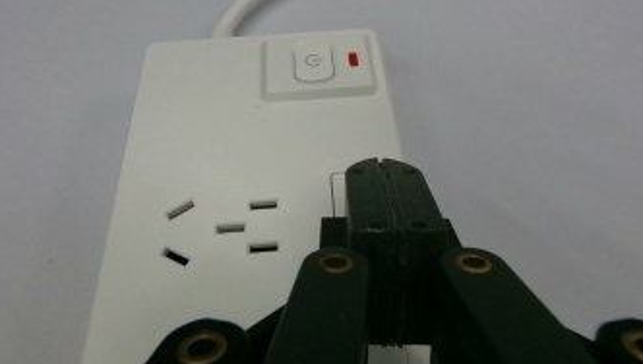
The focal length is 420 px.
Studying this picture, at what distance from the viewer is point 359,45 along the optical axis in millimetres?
146

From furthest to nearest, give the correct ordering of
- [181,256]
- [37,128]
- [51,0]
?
[51,0] > [37,128] > [181,256]

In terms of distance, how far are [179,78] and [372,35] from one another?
7.0cm

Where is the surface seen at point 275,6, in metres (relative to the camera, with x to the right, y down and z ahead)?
(-0.021, -0.083, 0.197)

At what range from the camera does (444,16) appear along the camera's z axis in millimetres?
190

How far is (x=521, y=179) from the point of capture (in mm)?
147

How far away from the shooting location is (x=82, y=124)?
0.167 metres

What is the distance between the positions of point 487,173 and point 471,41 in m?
0.068

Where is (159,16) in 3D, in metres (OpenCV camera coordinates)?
(-0.075, -0.077, 0.197)

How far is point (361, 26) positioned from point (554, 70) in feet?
0.283

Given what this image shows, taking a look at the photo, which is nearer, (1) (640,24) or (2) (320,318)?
(2) (320,318)

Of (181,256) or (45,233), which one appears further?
(45,233)

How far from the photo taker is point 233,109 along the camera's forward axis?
136 mm

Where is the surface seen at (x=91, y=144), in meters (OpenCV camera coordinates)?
(-0.086, -0.014, 0.162)

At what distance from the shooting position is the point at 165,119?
0.136 meters

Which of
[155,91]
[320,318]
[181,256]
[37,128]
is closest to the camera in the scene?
[320,318]

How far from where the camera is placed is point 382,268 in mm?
73

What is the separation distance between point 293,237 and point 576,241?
9.4 centimetres

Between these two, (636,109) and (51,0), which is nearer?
(636,109)

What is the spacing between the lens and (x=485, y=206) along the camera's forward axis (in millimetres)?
143

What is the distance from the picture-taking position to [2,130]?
167 mm

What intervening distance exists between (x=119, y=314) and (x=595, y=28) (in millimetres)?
217

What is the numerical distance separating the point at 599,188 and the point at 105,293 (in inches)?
6.25
